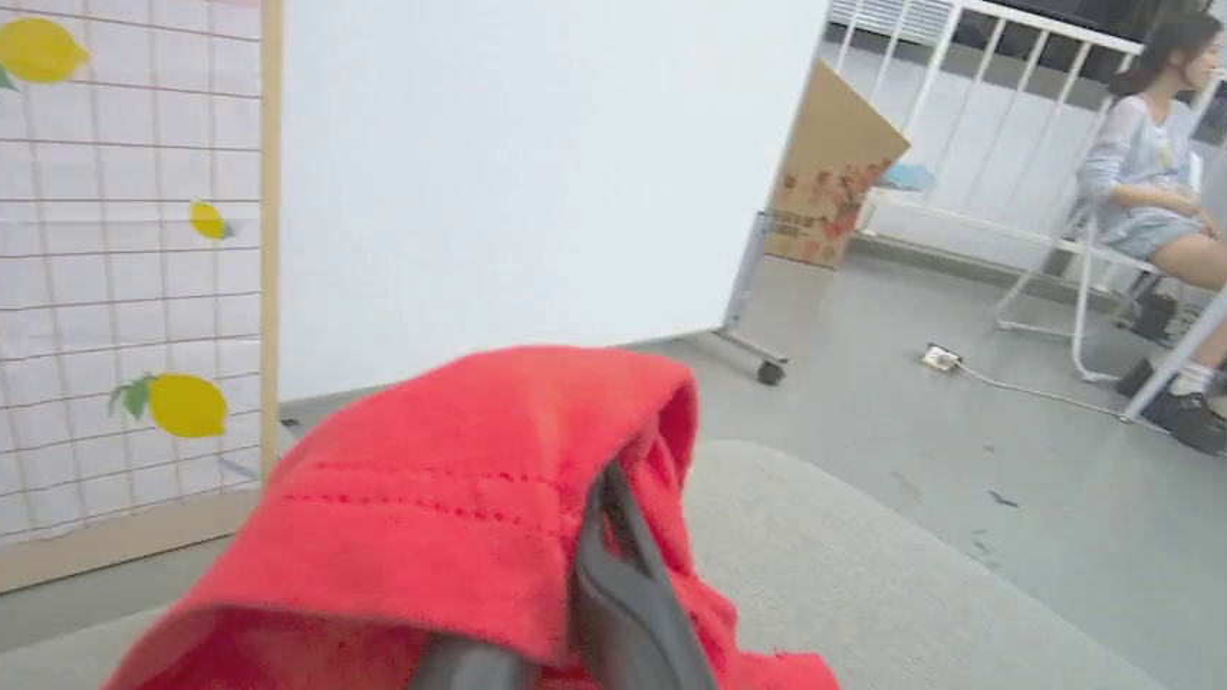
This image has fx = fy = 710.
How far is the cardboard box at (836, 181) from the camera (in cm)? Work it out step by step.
True size ~ 61.7 cm
Endpoints: (812, 262), (862, 99)
Size in the image = sqrt((862 - 812)**2 + (262 - 99)**2) = 170 px
Depth = focal length * true size / size in the image = 710 * 61.7 / 170 = 257.7 cm
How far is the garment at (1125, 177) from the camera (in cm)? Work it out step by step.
True size ~ 33.5 cm
Endpoints: (1078, 180), (1189, 174)
Size in the image = sqrt((1189 - 1078)**2 + (180 - 174)**2) = 111 px
Depth = focal length * true size / size in the image = 710 * 33.5 / 111 = 214.3 cm
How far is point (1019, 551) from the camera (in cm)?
134.2
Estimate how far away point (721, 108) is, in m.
1.32
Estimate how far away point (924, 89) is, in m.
3.10
